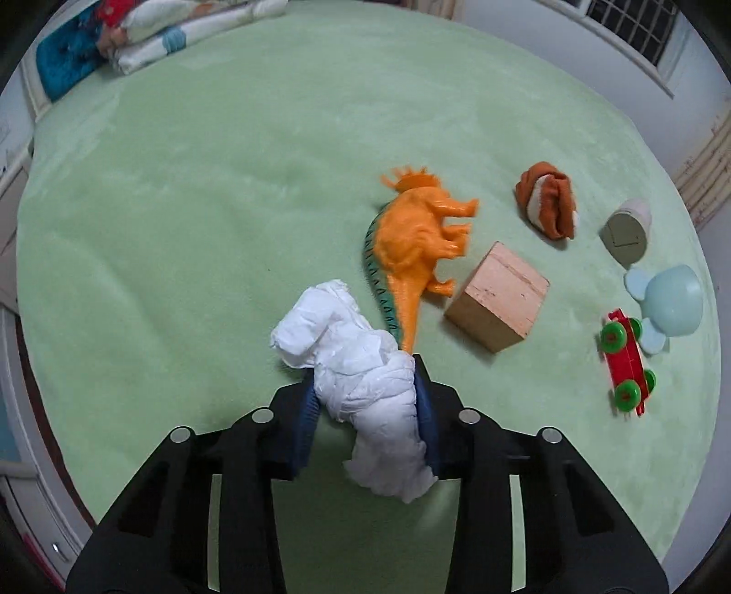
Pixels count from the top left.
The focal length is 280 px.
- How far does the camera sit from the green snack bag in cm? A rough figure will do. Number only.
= Not in this picture.
- Could you work out the distance between point (365, 138) and the crumpled white tissue @ (361, 379) in cm? A rough figure will do. Number only.
= 19
- Estimate depth: the orange dinosaur. I need it in cm. A rough figure will do. Number only.
= 12
- Where in the image can you see a wooden block?
= (498, 297)
- Find the rolled brown sock. Give the pixel, then the depth in cm.
= (548, 206), 16 centimetres
